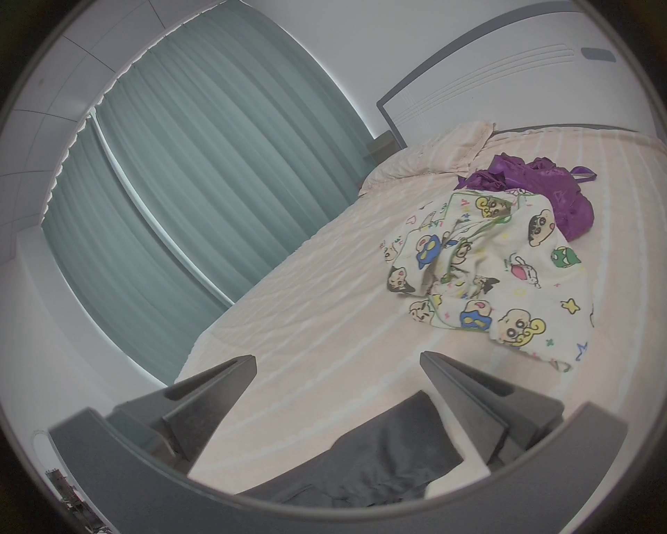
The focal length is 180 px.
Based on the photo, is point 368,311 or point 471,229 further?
point 368,311

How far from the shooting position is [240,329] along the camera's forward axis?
0.654 metres

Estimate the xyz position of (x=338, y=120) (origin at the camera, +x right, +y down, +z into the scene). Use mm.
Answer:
(50, -1187, 1208)

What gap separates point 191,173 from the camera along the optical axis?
1.014 m

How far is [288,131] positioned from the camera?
112.2cm

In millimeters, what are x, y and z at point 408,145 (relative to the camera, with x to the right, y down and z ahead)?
(502, -808, 999)

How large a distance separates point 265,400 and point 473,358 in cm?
35.6

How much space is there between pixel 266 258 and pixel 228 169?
0.734m

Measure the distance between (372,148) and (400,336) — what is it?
60.13 inches

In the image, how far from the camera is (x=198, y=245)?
1.185 m

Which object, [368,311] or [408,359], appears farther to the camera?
[368,311]

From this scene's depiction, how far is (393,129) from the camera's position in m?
0.995

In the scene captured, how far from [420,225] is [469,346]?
0.184 metres

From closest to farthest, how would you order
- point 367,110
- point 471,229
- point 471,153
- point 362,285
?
point 471,229
point 362,285
point 471,153
point 367,110

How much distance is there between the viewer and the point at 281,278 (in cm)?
82.2

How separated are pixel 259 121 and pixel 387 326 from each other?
152.1 cm

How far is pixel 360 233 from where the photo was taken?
2.056 feet

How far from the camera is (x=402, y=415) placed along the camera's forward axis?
143mm

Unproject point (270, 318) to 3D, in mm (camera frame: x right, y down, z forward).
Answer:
(-206, 170, 562)

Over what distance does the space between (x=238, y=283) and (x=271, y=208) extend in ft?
2.160

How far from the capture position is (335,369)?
265 millimetres

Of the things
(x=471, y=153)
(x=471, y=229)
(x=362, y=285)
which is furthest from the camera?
(x=471, y=153)
